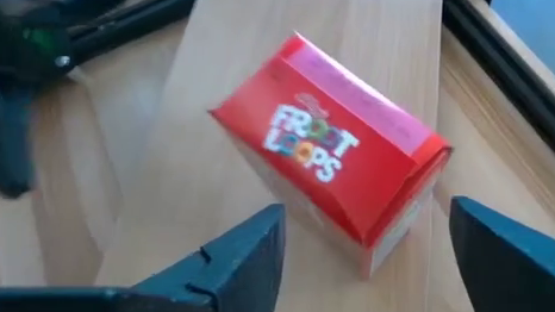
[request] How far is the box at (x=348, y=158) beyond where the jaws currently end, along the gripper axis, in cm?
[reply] 1.8cm
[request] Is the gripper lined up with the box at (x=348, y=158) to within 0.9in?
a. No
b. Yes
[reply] b. Yes
